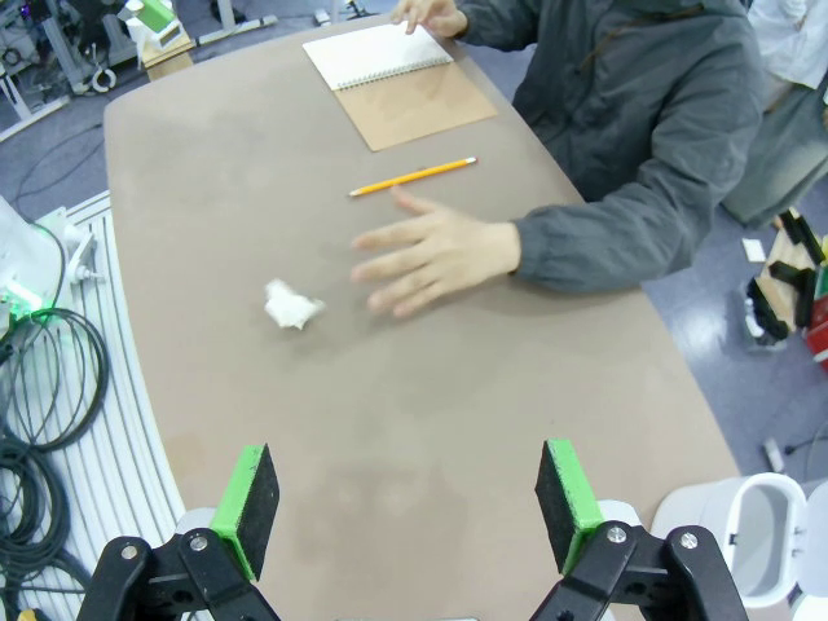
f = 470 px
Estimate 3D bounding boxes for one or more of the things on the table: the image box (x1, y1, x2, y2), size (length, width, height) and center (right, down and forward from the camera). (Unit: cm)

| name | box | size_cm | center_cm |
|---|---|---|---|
| crumpled white paper | [265, 279, 326, 330] | [6.5, 4.6, 1.6] | [-13.6, -0.5, 49.5] |

